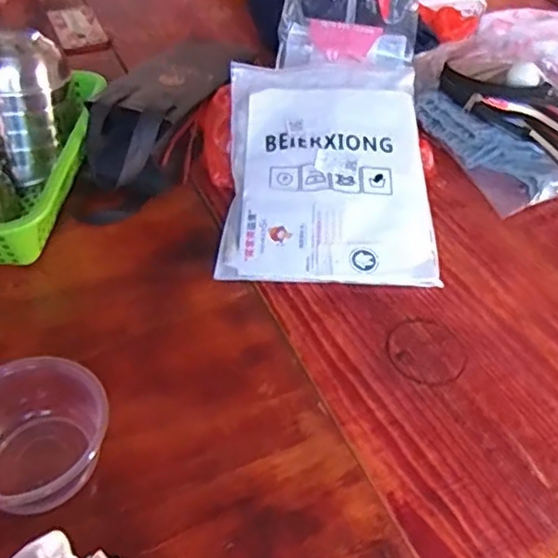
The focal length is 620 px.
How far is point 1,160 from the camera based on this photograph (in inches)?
27.47

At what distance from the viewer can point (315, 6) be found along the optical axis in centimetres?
81.8

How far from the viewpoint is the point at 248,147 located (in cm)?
71.4

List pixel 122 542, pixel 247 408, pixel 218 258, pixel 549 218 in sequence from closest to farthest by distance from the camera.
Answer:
pixel 122 542 < pixel 247 408 < pixel 218 258 < pixel 549 218

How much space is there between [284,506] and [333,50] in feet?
1.860

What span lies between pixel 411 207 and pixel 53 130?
0.412 metres

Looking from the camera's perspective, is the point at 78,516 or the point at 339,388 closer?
the point at 78,516

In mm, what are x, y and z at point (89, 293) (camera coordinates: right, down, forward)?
(-189, 14, 623)

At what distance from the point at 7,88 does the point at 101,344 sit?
1.040 ft

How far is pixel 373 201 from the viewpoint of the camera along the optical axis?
0.675 meters

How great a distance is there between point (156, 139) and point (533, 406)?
1.507 feet

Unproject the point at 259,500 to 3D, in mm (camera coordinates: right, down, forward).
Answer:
(-15, 167, 482)

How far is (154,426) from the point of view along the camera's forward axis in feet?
1.702

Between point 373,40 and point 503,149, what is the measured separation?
0.715 feet

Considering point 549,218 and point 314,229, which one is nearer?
point 314,229

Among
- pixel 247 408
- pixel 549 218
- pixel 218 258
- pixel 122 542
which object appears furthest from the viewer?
pixel 549 218

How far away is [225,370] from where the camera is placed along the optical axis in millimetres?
559

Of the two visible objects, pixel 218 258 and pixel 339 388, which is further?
pixel 218 258

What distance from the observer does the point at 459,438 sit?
1.723 ft

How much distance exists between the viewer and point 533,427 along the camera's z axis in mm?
536

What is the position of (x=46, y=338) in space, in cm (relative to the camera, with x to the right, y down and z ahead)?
(-21.4, 5.4, 57.4)

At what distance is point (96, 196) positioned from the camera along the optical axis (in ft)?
2.298

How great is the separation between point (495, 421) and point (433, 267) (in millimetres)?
172
